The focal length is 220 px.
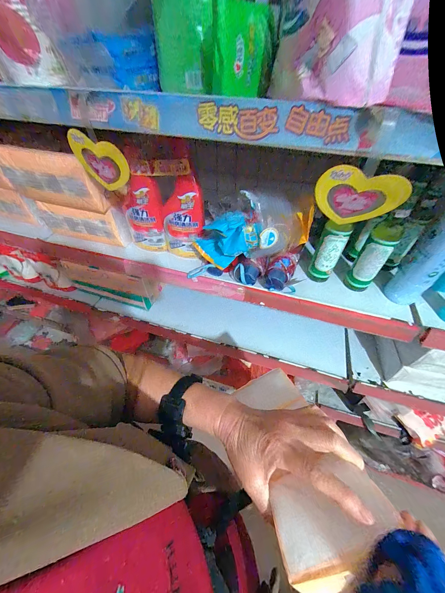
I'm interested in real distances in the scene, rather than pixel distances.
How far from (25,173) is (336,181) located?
0.557 metres

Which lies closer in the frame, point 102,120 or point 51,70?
point 102,120

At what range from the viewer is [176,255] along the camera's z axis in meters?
0.542

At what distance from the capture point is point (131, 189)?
0.451 m

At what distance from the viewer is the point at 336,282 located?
19.24 inches

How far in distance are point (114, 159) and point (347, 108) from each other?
28.7 centimetres

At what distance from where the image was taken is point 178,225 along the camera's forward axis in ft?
1.569

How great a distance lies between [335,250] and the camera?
427mm

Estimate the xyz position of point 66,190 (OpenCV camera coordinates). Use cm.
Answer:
(-31.5, -21.3, 45.0)

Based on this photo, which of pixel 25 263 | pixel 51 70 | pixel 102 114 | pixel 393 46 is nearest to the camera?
pixel 393 46

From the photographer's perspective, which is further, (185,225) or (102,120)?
(185,225)

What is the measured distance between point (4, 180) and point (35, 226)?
0.125 meters

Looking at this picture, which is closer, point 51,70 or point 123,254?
point 51,70

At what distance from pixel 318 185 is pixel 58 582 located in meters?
0.377

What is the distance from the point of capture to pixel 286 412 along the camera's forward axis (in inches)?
11.03

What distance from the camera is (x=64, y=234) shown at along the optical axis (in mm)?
572

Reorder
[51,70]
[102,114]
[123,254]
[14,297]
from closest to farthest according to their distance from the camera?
[102,114] < [51,70] < [123,254] < [14,297]

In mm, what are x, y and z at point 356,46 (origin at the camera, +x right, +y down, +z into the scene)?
(117, -219, 196)

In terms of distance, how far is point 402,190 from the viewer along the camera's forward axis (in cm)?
23.5

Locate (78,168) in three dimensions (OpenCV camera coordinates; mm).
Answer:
(-259, -229, 402)

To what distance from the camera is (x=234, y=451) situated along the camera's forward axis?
260 millimetres

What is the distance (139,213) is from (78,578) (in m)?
0.496

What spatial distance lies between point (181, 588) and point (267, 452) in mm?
119
